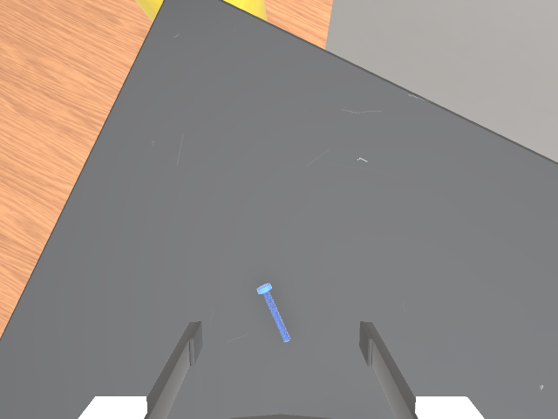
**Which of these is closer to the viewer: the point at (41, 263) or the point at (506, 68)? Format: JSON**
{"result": "point at (41, 263)"}

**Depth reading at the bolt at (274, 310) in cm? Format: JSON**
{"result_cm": 18}

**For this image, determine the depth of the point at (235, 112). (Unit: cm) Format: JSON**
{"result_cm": 19}

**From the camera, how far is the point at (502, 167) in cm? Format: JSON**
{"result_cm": 18}

